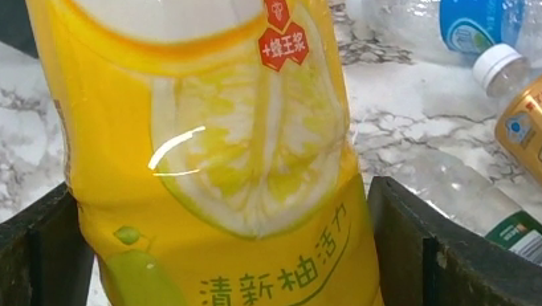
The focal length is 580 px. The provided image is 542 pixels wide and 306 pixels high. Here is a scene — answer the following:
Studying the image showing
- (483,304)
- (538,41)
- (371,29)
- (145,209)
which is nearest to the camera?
(483,304)

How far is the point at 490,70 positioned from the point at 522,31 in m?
0.045

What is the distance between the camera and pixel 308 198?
10.6 centimetres

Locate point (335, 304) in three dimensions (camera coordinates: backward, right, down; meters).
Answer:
(-0.112, 0.012, 0.029)

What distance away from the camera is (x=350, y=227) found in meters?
0.115

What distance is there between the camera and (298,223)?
0.106 metres

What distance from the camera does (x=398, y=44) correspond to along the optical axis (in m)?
0.438

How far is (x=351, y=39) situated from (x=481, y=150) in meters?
0.140

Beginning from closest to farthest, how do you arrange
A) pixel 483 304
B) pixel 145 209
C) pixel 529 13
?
1. pixel 483 304
2. pixel 145 209
3. pixel 529 13

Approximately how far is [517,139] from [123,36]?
277mm

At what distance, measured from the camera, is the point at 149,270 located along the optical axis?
10.4 centimetres

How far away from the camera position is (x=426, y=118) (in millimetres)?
406

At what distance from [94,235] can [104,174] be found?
0.014m

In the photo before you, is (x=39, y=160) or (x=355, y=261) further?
(x=39, y=160)

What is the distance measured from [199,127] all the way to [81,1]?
2.9 cm

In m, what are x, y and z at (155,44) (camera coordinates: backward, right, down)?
(-0.095, -0.019, -0.018)

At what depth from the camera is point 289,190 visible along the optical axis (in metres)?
0.104

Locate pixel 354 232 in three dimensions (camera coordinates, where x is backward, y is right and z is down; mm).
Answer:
(-116, 17, 16)

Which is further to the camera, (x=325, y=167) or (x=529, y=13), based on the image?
(x=529, y=13)

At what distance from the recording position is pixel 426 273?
103 millimetres

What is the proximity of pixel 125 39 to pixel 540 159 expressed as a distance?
10.76 inches

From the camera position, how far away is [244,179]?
3.95 inches

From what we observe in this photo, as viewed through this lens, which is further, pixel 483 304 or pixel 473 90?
pixel 473 90
